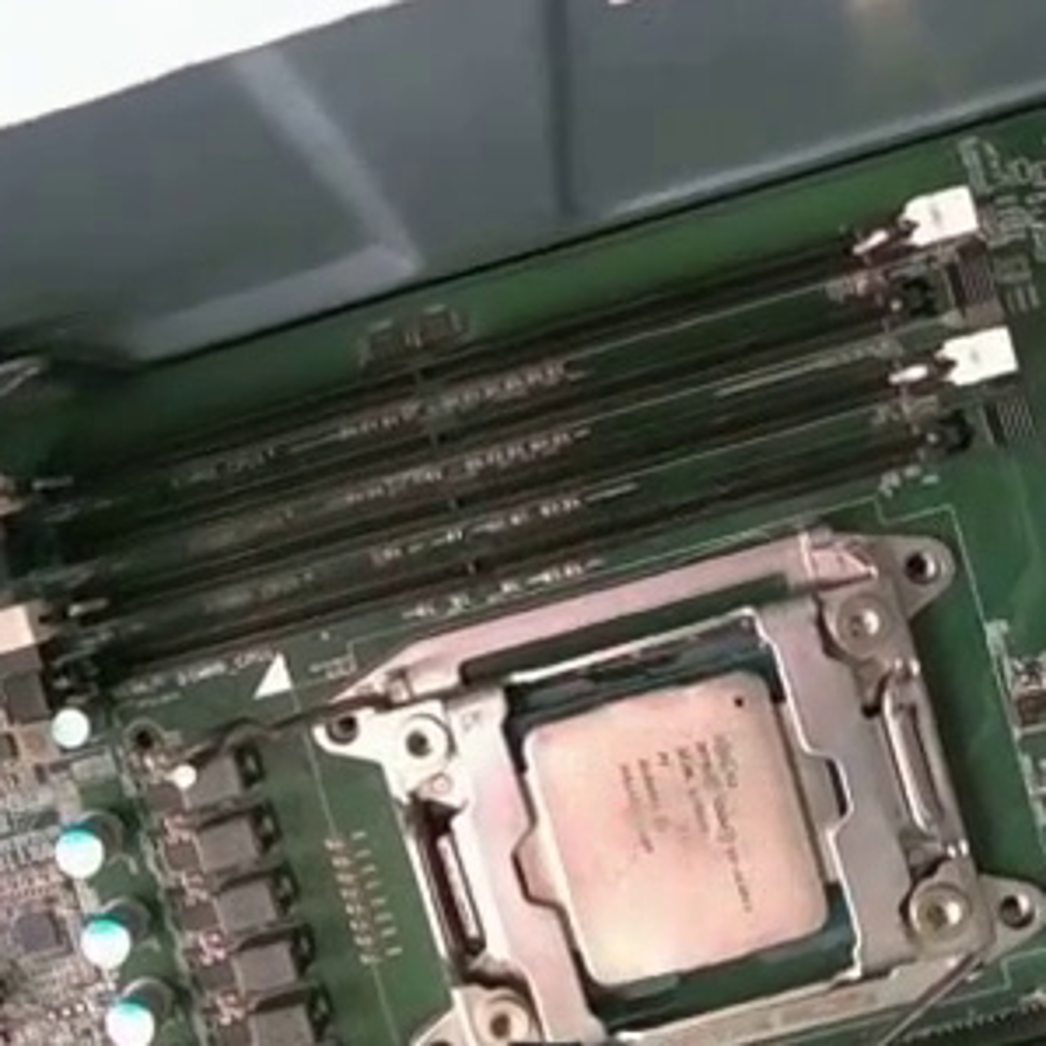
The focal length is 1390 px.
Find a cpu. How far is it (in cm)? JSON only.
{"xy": [669, 834], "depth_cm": 21.0}
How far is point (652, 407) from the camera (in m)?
0.214
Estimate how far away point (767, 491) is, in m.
0.212
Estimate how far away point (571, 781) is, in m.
0.211
